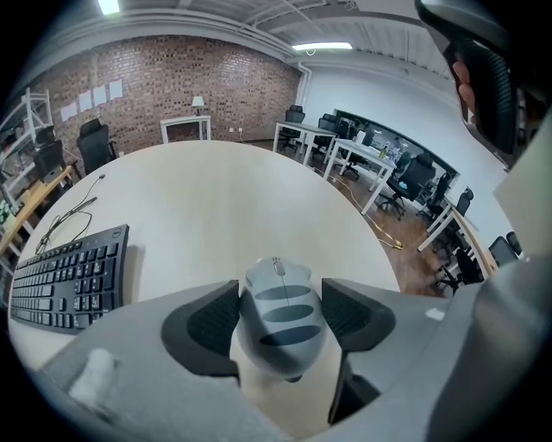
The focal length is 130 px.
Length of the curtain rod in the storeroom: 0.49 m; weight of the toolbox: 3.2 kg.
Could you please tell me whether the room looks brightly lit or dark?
Brightly lit.
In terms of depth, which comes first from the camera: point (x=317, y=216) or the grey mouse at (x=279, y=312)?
the grey mouse at (x=279, y=312)
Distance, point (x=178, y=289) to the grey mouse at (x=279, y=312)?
around 0.104 m
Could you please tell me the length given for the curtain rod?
The curtain rod's length is given as 0.49 m.
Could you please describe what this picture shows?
A wide-angle view from a gripper shows it around a computer mouse over a pale table, with office desks and chairs, a brick wall and a white wall in the room beyond.
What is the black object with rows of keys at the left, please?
A computer keyboard.
